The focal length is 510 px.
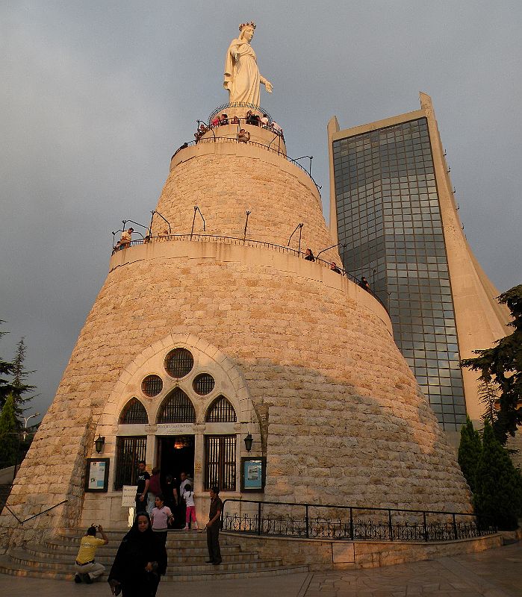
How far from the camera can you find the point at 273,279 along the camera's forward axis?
53.8ft

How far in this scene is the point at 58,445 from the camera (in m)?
14.1

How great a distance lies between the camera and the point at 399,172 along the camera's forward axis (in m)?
44.5

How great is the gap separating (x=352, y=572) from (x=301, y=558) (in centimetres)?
107

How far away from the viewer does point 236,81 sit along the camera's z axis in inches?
1157

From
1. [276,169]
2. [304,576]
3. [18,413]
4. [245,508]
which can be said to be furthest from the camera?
[18,413]

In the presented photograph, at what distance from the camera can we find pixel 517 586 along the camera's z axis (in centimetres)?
845

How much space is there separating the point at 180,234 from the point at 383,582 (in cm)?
1466

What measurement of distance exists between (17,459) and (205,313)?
1575 cm

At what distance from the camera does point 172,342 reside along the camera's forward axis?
578 inches

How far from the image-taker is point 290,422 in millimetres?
13477

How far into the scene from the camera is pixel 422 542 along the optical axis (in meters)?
11.7

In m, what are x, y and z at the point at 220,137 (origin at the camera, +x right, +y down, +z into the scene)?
(-1.93, -7.72, 24.67)

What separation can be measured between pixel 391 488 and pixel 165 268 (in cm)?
942

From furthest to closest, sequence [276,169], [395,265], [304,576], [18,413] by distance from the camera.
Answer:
[395,265], [18,413], [276,169], [304,576]

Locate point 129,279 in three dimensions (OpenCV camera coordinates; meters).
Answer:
(-4.36, -0.63, 17.08)

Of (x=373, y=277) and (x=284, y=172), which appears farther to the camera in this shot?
(x=373, y=277)

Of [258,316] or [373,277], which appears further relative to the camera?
[373,277]

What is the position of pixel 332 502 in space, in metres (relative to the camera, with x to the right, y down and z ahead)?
(1.76, 5.02, 12.65)

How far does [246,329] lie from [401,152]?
35838 millimetres

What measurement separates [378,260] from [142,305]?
2801 centimetres

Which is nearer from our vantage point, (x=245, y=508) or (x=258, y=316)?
(x=245, y=508)

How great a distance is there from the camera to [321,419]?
13836 millimetres
